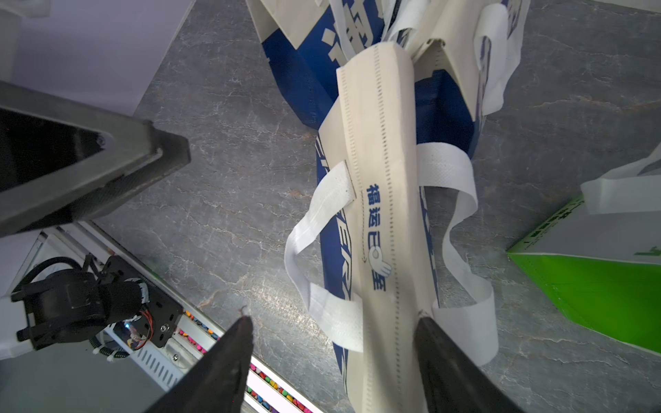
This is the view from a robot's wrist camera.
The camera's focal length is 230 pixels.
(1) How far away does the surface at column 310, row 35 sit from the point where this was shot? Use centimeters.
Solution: 22.0 centimeters
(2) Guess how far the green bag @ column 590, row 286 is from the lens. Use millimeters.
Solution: 214 millimeters
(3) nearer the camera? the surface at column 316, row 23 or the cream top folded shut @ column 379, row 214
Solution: the cream top folded shut @ column 379, row 214
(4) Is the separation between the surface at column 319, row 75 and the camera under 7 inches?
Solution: no
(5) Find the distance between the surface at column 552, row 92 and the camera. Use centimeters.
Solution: 34.3 centimeters
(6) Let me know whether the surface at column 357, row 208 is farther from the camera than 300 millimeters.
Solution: no
